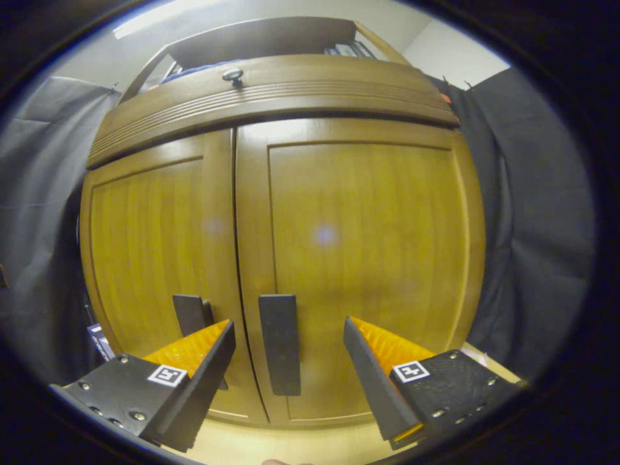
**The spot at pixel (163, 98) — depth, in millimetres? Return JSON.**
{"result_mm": 178}

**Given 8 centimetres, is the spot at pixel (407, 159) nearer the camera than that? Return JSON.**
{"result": false}

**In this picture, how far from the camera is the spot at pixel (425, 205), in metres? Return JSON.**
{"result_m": 0.193}

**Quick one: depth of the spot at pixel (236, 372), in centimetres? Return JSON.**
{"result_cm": 18.9}

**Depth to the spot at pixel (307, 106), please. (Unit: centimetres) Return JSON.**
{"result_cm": 18.6}

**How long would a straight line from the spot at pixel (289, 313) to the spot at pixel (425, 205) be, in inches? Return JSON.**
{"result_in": 7.0}

